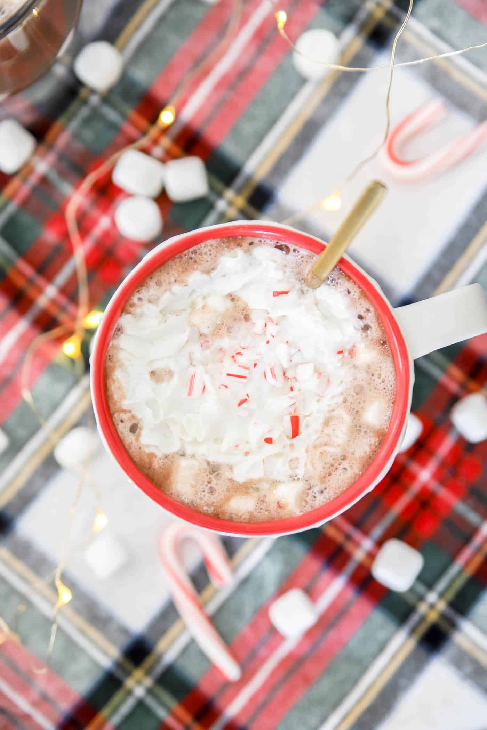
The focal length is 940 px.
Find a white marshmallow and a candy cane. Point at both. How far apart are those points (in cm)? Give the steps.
White marshmallow: pixel (397, 565), depth ≈ 33.8 cm
Candy cane: pixel (191, 596), depth ≈ 34.0 cm
Gap in the image plane ≈ 7.5 cm
Depth gap = 34.0 - 33.8 = 0.2 cm
Straight-line distance = sqrt(gap in the image plane^2 + depth gap^2) = sqrt(7.5^2 + 0.2^2) = 7.5 cm
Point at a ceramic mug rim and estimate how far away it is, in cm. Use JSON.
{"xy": [185, 509], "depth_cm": 29.2}
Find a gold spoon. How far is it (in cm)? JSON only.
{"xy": [346, 234], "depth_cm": 27.0}
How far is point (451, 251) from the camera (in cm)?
34.6
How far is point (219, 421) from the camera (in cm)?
29.6
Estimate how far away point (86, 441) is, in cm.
33.9
